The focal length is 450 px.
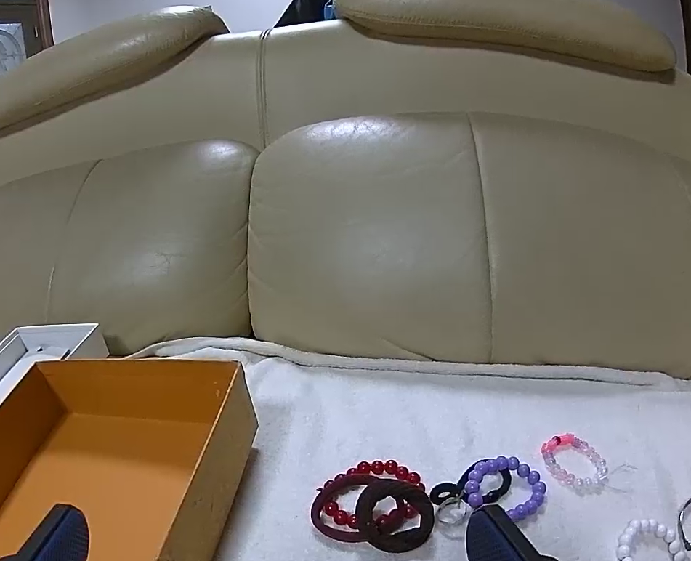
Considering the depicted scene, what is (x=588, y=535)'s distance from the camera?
0.721ft

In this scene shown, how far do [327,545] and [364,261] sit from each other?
265 millimetres

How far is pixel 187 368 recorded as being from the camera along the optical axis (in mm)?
294

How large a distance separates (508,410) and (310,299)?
0.700 feet

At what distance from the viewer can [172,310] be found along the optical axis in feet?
1.508

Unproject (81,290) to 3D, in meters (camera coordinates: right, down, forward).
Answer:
(-0.305, -0.001, 0.459)

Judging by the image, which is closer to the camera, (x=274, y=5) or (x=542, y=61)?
(x=542, y=61)

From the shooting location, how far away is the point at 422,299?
407 mm

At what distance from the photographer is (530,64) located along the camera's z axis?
1.697 feet

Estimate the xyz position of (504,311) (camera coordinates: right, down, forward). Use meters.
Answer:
(0.145, 0.023, 0.390)

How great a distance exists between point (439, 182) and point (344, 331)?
17.4 centimetres

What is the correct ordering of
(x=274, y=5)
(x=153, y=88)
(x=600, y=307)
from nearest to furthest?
1. (x=600, y=307)
2. (x=153, y=88)
3. (x=274, y=5)

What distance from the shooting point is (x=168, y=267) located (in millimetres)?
467

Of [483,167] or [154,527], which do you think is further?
[483,167]

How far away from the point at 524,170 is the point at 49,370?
48.1 cm

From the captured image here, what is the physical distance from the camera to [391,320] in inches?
16.24

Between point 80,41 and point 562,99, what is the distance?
2.348ft

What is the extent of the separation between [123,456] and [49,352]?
230 millimetres

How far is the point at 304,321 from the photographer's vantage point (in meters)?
0.439

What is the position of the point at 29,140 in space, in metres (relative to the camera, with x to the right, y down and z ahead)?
(-0.521, -0.278, 0.610)

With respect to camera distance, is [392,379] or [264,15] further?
[264,15]

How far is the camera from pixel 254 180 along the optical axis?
0.505m

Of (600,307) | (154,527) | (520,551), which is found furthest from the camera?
(600,307)
